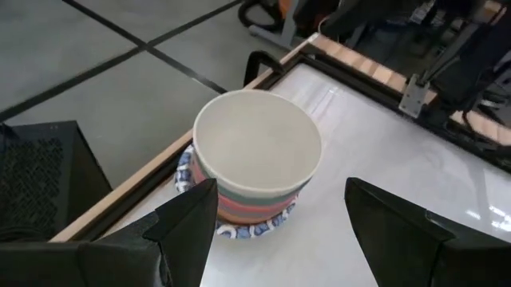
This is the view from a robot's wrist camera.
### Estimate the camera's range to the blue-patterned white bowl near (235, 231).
13.6 in.

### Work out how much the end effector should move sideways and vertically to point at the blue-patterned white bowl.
1.6 in to the left / 6.8 in down.

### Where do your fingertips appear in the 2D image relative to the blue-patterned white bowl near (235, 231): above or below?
Above.

